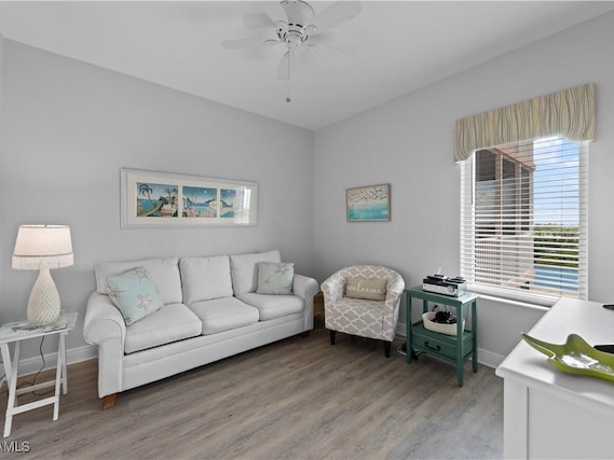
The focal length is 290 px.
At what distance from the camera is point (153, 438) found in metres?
1.72

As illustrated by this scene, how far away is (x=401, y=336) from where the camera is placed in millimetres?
3262

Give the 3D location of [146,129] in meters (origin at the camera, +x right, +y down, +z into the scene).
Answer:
(-1.66, -1.04, 2.93)

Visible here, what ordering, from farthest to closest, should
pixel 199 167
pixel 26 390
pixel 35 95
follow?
pixel 199 167 → pixel 35 95 → pixel 26 390

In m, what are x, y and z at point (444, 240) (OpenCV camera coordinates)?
(1.37, 0.11, 2.90)

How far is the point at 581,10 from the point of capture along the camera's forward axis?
1.99 metres

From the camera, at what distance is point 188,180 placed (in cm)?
318

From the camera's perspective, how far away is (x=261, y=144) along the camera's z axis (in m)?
3.84

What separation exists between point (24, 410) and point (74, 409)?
0.28 metres

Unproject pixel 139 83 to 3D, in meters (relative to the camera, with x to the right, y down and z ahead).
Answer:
(-1.70, -1.49, 2.87)

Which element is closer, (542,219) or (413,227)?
(542,219)

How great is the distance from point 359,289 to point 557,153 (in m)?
2.07

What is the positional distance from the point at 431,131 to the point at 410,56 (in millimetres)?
790

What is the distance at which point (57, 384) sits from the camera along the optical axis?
6.14 feet

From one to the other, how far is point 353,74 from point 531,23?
1358 mm

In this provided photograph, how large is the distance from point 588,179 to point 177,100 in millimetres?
3735

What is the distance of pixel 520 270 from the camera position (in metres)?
2.50

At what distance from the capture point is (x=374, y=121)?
11.6 feet

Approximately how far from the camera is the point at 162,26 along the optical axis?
2112mm

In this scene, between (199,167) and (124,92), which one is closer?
(124,92)

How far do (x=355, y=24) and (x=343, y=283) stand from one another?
97.4 inches

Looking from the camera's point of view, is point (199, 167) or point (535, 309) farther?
point (199, 167)

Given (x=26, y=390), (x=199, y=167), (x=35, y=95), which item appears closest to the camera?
(x=26, y=390)
